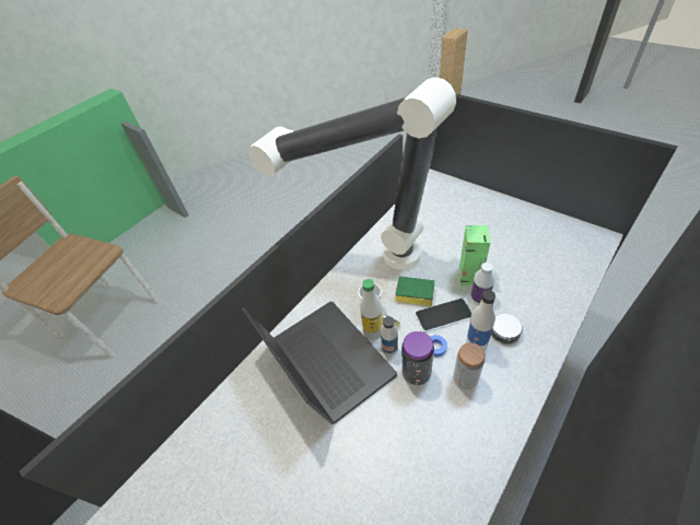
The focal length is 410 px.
Compute the depth of the box @ (474, 252) in camera coordinates.
a: 3.9 ft
b: 8.3 ft
=> a
Measure the bottle @ (482, 282) to the phone @ (443, 315), straight line.
a: 0.1 ft
b: 0.3 ft
c: 0.2 ft
d: 0.5 ft
=> d
At what distance from the camera does the surface at (380, 177) appear?
a: 5.6 ft
b: 10.4 ft
=> a
How far back from the lens is the phone @ (443, 315)?
a: 6.2 ft
b: 9.5 ft
c: 2.6 ft
d: 4.0 ft
=> d
What's the camera depth reading for the bottle @ (482, 282)?
a: 1.9 ft
b: 7.5 ft
c: 3.8 ft
=> c
how far the surface at (22, 391) from the surface at (457, 312)
a: 7.6 ft
b: 14.8 ft
c: 3.8 ft
d: 29.1 ft
=> a
Depth of the surface at (457, 312) from the viewer?
a: 6.2 ft
b: 4.0 ft
=> b
